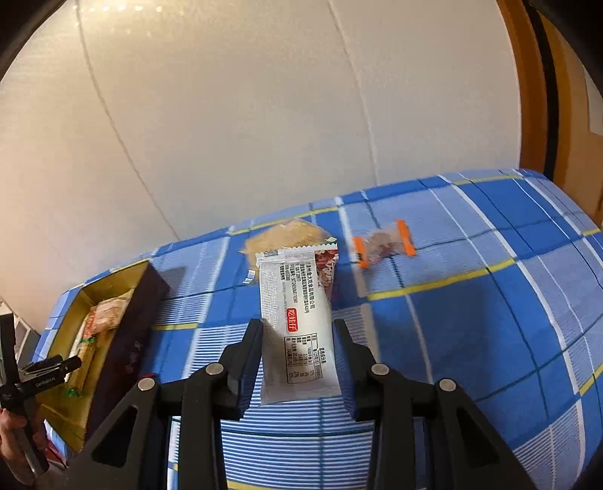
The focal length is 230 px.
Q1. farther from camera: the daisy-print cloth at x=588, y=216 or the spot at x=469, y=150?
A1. I don't see a daisy-print cloth.

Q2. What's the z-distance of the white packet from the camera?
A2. 11.8 centimetres.

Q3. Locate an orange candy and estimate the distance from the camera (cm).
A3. x=384, y=244, 21.2 centimetres

